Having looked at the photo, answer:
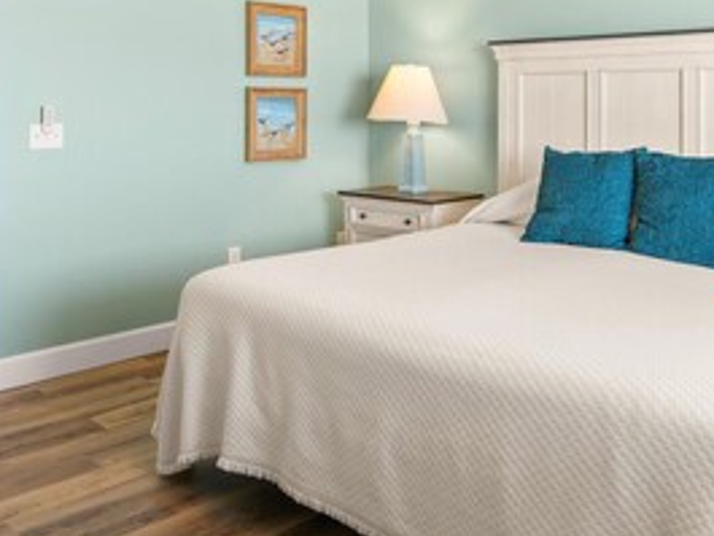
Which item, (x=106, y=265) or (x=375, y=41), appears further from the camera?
(x=375, y=41)

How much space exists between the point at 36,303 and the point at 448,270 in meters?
1.94

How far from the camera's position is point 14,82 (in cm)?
331

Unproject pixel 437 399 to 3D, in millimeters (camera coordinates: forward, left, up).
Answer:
(1957, -181, -292)

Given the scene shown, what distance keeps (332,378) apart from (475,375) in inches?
17.6

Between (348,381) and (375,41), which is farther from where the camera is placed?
(375,41)

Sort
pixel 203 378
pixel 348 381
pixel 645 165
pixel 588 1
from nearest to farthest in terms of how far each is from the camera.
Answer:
pixel 348 381, pixel 203 378, pixel 645 165, pixel 588 1

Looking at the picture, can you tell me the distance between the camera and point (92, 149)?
11.9 ft

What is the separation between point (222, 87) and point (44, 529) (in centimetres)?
233

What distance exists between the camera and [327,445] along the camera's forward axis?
225cm

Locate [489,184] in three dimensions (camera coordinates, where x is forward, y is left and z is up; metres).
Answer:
(4.31, -0.68, 0.45)

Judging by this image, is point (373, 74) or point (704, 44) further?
point (373, 74)

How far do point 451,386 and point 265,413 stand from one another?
71 centimetres

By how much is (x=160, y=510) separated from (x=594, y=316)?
1407mm

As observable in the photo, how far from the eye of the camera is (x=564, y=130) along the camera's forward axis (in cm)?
383

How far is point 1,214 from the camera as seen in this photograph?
3398mm

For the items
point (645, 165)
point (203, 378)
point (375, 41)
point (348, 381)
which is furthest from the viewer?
point (375, 41)

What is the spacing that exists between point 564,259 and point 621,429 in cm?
121

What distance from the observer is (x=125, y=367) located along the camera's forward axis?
12.6 ft

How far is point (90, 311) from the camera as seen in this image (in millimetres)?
3773

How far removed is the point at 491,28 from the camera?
4.13 meters

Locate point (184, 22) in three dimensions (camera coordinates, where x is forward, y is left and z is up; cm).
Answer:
(385, 84, 119)

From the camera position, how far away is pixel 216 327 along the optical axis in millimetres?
2516
